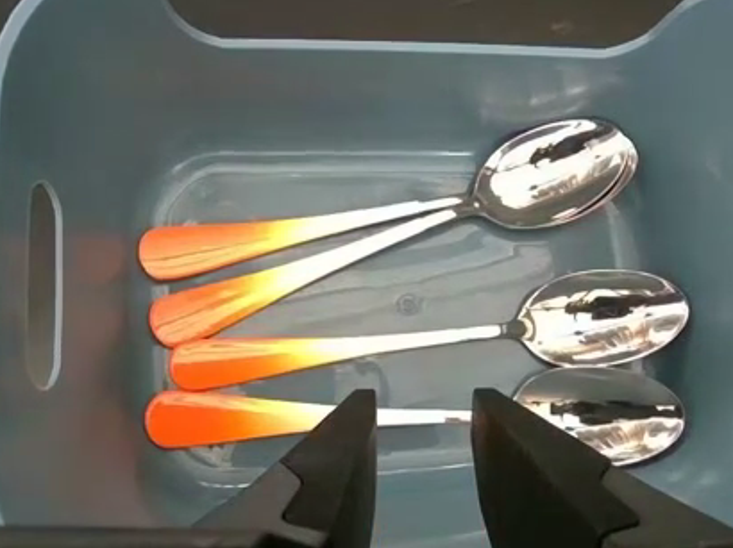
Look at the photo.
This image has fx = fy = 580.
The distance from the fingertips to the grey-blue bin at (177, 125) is 12 centimeters.
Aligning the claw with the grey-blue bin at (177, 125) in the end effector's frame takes 7 centimeters to the left and 5 centimeters up.
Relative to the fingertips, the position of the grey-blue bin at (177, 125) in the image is higher.
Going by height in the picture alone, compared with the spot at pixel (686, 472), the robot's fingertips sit higher.
